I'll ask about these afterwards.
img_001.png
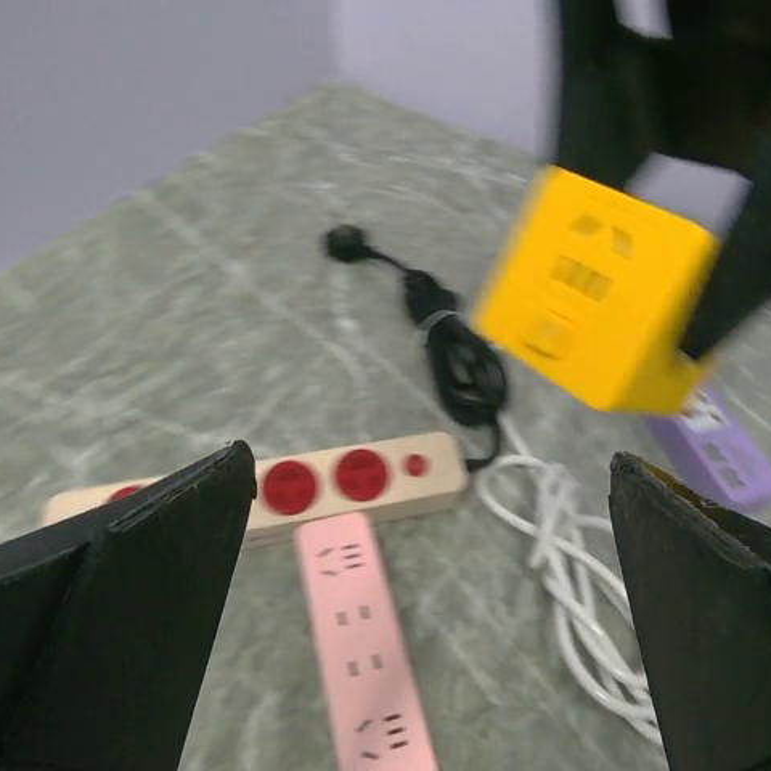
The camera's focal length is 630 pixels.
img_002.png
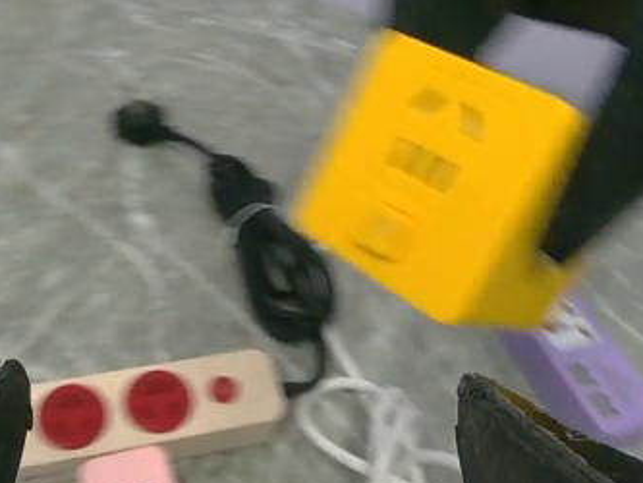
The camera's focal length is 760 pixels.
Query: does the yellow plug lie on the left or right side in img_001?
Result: Right.
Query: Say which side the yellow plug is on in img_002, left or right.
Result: Right.
